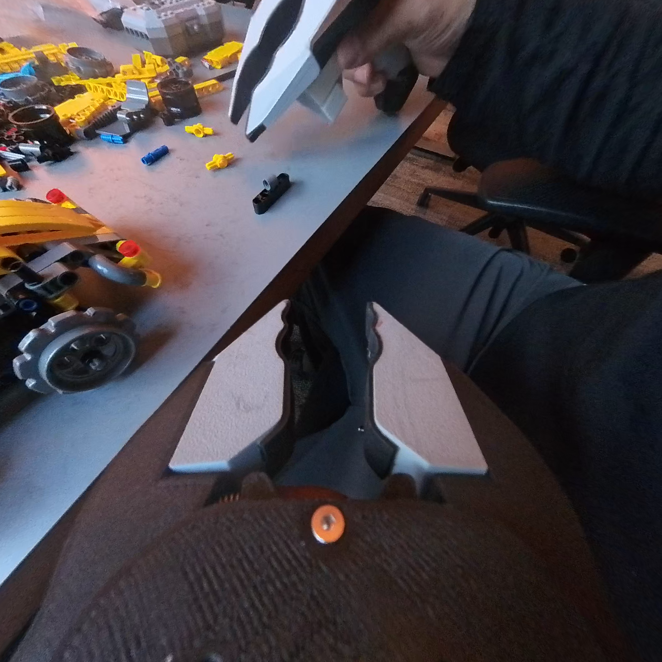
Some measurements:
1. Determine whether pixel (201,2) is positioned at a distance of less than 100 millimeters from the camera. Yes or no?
no
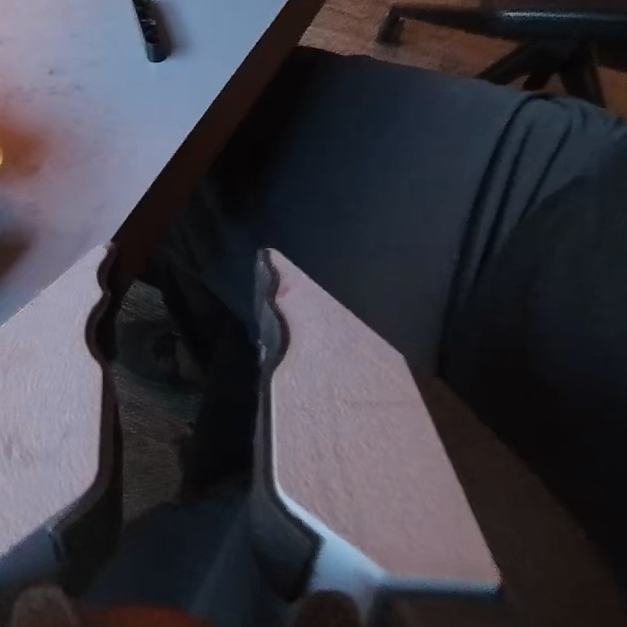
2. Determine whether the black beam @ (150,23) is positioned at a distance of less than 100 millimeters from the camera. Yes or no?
no
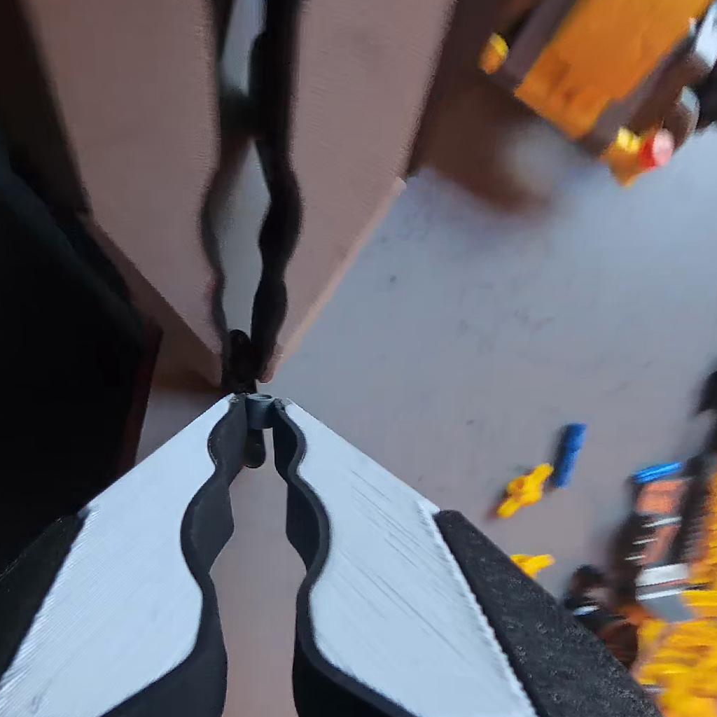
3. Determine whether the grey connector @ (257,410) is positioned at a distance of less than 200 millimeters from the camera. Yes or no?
yes
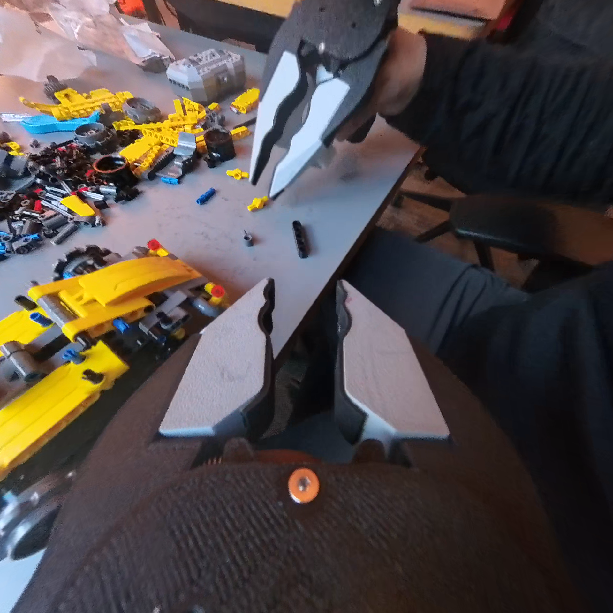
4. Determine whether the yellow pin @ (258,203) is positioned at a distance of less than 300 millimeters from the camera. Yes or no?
yes
